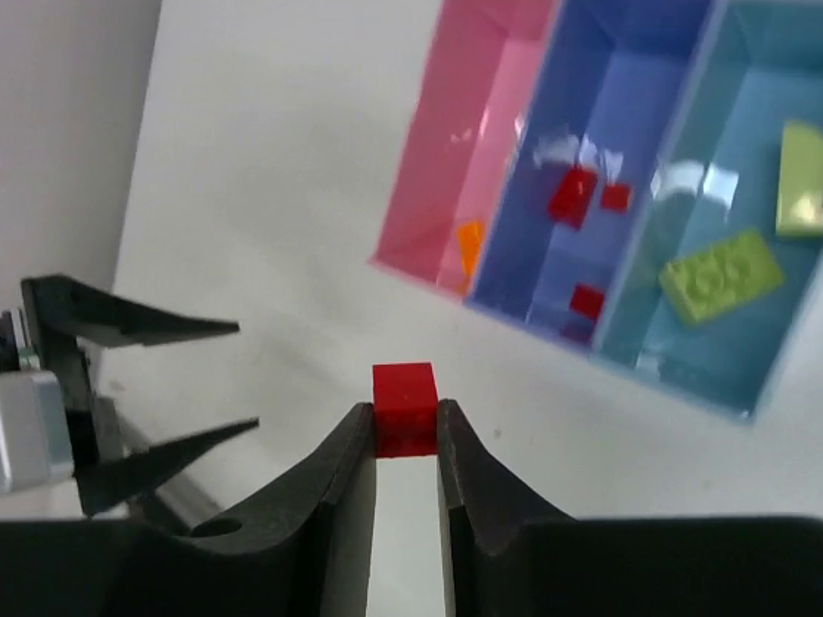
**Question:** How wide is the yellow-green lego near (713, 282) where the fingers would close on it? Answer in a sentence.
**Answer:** The yellow-green lego near (713, 282) is approximately 0.034 m in width.

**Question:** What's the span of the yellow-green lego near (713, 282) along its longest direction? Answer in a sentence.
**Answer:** The estimated length of the yellow-green lego near (713, 282) is 0.052 m.

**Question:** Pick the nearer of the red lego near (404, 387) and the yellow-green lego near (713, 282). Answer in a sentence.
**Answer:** Between the red lego near (404, 387) and the yellow-green lego near (713, 282), the lens is nearest to the red lego.

